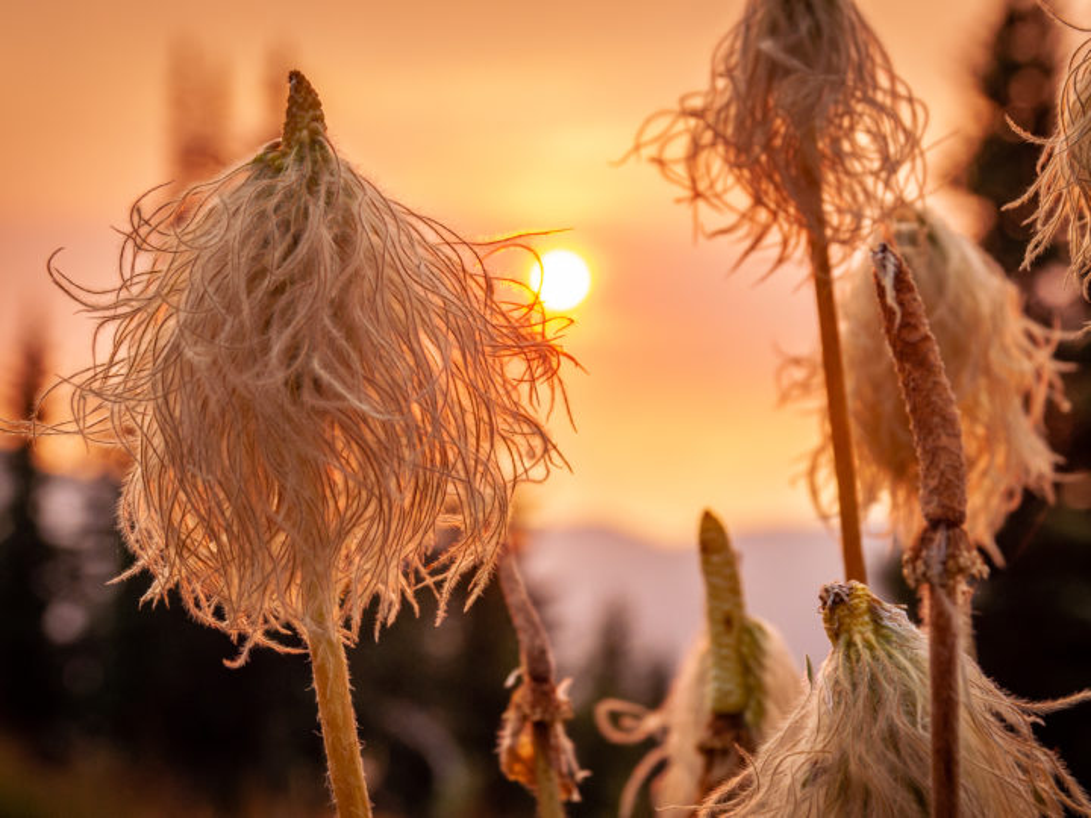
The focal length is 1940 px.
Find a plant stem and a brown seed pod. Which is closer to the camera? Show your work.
Plant stem: at (834, 388), depth ≈ 23.5 cm
Brown seed pod: at (309, 391), depth ≈ 19.7 cm
Depths: 19.7 < 23.5
Closer to the camera: brown seed pod
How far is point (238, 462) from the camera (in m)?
0.20
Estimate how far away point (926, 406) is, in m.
0.17
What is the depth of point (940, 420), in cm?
17.3
